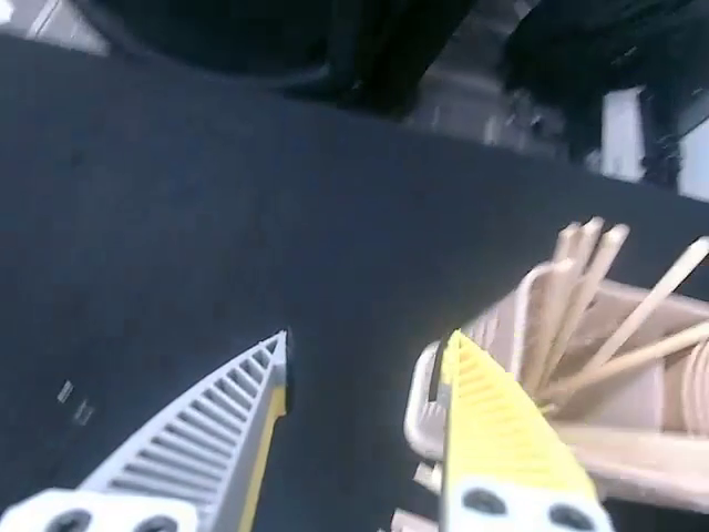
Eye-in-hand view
From this vantage point, how far off is the point at <373, 157>? Write numbers in words.
Forty centimetres
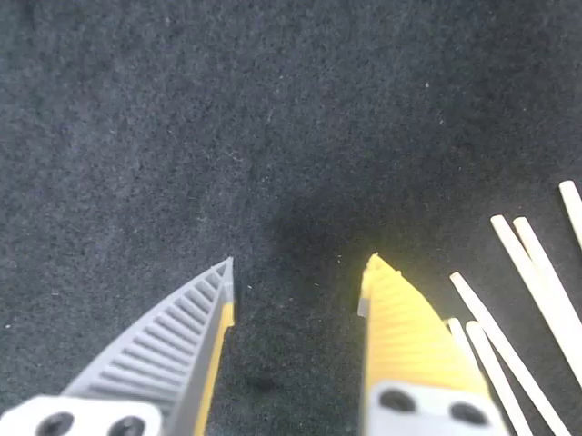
From this vantage point, how far off is the point at <235, 140>? Write numbers in words.
Fourteen centimetres
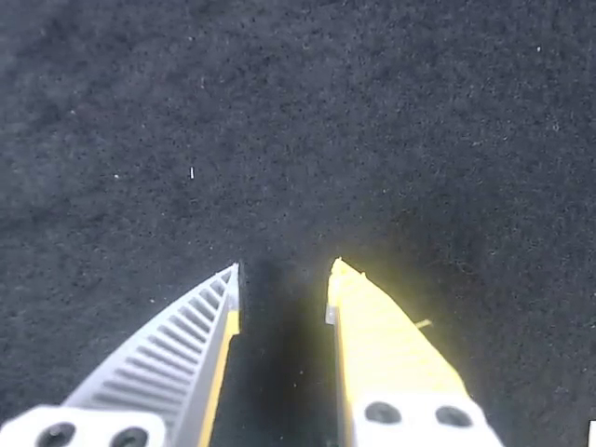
From this vantage point, how far off is the point at <28, 301>? Write numbers in words.
Thirteen centimetres
